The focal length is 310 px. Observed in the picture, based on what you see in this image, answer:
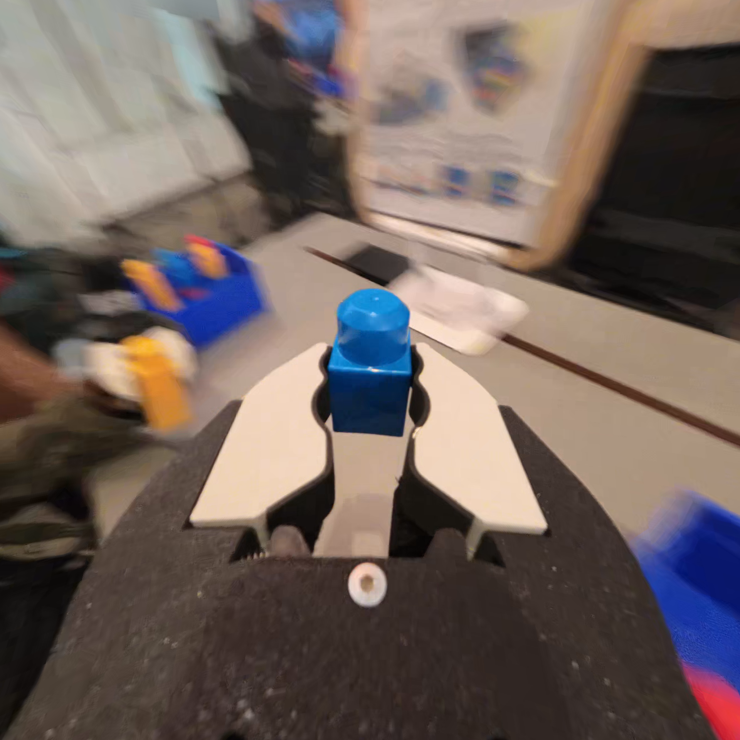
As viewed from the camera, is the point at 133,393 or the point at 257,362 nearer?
the point at 133,393

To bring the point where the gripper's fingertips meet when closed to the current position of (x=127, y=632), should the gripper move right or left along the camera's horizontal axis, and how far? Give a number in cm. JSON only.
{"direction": "left", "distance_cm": 3.6}

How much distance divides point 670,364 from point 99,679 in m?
0.577

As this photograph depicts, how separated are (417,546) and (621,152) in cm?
113.5

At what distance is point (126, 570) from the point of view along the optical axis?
54 mm

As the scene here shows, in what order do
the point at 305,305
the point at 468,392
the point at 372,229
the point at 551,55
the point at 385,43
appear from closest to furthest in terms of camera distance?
the point at 468,392, the point at 551,55, the point at 385,43, the point at 305,305, the point at 372,229

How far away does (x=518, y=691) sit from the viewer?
39 millimetres

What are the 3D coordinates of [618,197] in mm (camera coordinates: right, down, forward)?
(743, -515, 927)

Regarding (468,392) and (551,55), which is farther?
(551,55)

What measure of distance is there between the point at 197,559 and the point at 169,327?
383 millimetres

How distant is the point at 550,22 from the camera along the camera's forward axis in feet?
0.871

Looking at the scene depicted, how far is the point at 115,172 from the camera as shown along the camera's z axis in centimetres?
385.5

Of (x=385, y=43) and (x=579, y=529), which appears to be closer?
(x=579, y=529)

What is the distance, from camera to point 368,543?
332mm

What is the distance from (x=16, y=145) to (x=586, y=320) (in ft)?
17.245

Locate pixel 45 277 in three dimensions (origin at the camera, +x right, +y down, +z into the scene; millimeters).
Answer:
(-2034, -581, 1947)

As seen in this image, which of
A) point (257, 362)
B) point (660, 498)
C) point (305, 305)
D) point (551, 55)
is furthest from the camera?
point (305, 305)

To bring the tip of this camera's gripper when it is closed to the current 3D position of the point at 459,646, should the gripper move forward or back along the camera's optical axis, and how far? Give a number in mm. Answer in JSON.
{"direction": "back", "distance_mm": 101}

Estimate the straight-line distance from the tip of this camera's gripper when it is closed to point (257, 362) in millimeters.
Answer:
460

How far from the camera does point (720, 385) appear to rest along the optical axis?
15.09 inches

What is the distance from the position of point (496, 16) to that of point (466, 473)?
0.425 metres

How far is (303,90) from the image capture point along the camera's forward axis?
1.875m

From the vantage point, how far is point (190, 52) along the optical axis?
3.799 metres

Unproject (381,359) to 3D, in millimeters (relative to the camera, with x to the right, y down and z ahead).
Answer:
(4, -4, 110)

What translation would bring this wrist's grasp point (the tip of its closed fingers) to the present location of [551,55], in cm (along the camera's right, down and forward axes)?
(16.0, -26.8, 13.0)

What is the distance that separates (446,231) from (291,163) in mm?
2376

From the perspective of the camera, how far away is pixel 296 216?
2.724m
